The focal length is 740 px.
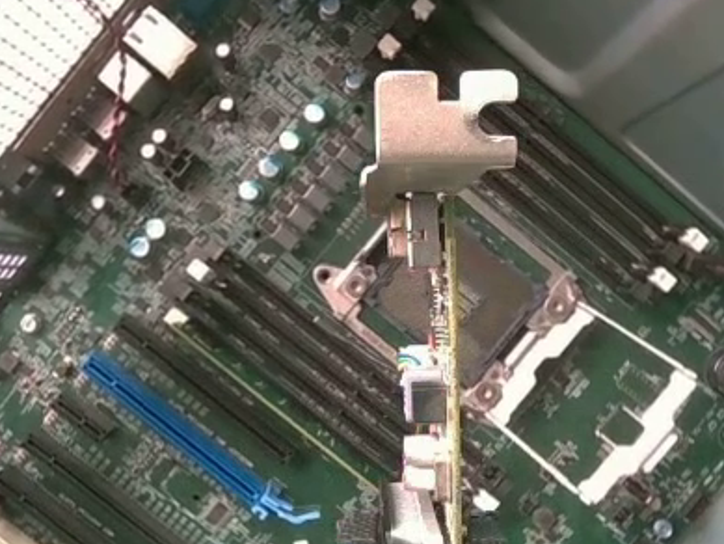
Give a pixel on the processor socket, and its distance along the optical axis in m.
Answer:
[503,308], 0.305 m

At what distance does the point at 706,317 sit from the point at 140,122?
9.82 inches

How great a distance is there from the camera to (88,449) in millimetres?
306

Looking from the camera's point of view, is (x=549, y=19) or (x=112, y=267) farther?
(x=112, y=267)

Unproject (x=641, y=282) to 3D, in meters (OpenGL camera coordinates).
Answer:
(0.115, -0.004, -0.299)

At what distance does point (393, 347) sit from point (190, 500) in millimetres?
107

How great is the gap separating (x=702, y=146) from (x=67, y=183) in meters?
0.244

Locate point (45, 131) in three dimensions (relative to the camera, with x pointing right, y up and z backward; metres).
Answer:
(-0.120, 0.053, -0.283)

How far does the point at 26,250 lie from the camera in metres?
0.292

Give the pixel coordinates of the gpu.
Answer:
(451, 418)

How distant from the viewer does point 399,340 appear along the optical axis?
30.6 cm

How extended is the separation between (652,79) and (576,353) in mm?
115

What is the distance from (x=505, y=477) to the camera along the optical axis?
0.303 m

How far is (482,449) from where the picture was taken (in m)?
0.305

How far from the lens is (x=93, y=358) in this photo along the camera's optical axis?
29.8 cm

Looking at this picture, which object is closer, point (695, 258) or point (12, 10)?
point (12, 10)

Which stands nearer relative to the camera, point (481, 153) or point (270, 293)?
point (481, 153)

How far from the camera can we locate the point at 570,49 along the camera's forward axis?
278mm

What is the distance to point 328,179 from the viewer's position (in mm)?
304
